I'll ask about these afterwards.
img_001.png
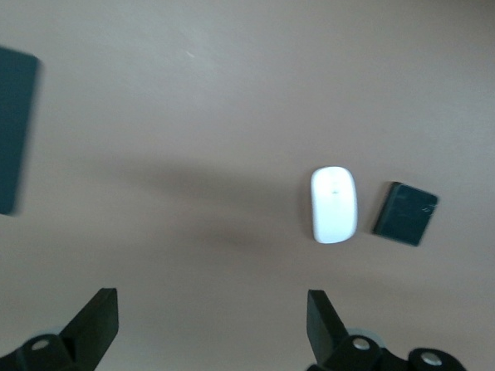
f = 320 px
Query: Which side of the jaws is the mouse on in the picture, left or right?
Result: right
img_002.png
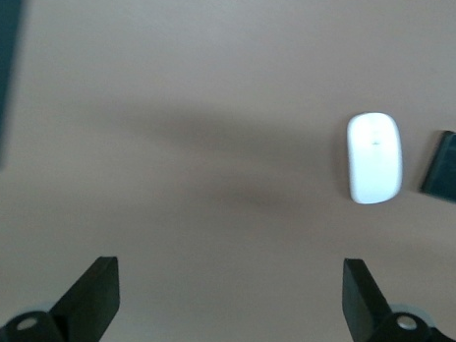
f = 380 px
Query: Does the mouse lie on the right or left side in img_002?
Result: right
